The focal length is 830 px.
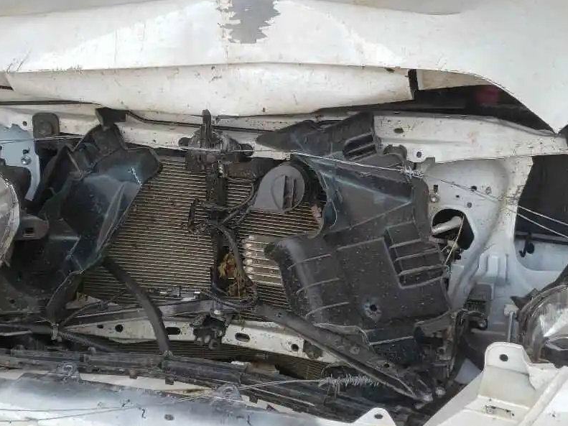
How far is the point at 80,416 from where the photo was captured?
150 centimetres

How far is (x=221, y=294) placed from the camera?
1.82 m

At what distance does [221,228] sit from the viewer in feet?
5.86

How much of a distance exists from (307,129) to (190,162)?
25cm

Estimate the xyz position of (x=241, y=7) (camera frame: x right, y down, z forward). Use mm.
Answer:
(-84, -402, 1619)

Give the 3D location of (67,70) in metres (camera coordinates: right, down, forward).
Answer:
(-0.43, -0.28, 1.62)

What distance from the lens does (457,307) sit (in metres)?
1.78

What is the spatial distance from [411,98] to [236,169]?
380 mm

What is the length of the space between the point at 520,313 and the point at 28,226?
0.98 meters

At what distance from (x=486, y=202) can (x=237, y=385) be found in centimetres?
67

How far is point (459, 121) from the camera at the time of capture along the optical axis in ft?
5.64

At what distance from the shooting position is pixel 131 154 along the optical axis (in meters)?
1.76

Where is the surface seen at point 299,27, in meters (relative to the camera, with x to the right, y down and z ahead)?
(0.03, -0.36, 1.60)

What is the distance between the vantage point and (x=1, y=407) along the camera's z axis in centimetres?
152

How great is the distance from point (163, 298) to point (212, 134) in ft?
1.31

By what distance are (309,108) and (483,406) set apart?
2.14 ft

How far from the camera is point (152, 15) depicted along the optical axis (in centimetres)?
163

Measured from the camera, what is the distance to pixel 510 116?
1801 millimetres
